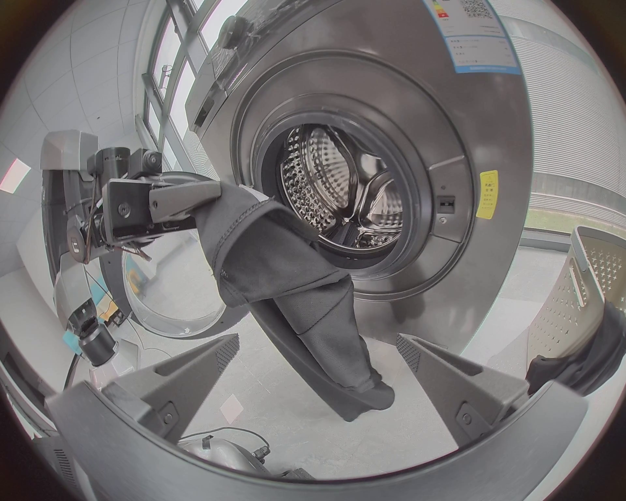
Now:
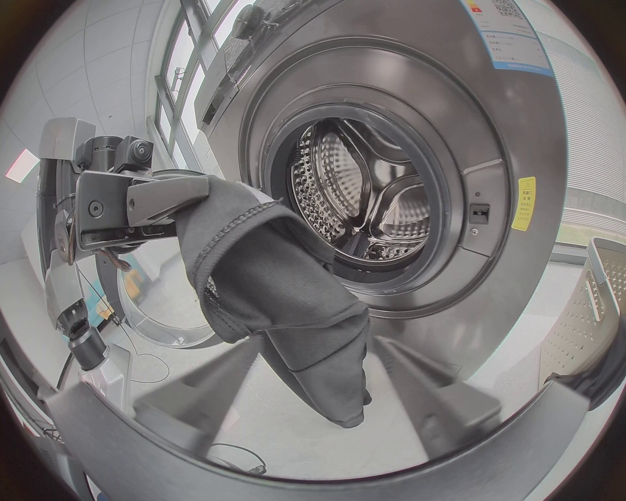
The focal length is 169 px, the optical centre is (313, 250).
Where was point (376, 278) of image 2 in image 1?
[363, 264]
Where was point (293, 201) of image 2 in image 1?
[283, 195]
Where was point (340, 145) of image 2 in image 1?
[328, 140]
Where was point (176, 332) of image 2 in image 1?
[181, 324]
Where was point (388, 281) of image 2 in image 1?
[372, 266]
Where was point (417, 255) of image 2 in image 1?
[396, 242]
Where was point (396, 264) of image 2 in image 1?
[380, 251]
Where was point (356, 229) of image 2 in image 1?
[346, 219]
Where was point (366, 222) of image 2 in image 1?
[355, 213]
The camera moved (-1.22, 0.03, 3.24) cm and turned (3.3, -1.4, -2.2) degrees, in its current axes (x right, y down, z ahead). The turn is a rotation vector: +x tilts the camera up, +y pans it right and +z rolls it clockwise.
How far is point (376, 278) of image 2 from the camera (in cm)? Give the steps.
Match in image 1: (363, 264)
Lens distortion: small
Corrected for the turn = (363, 264) rotated by (-3.3, 1.4, 2.2) degrees = (367, 276)
Parallax in x = 367 - 376 = -9 px, too small to triangulate
Depth ≈ 31.4 cm
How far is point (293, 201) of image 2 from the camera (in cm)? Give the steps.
Match in image 1: (283, 195)
Lens distortion: small
Corrected for the turn = (283, 195) rotated by (-3.3, 1.4, 2.2) degrees = (290, 205)
Parallax in y = 205 - 201 = 4 px, too small to triangulate
Depth ≈ 38.7 cm
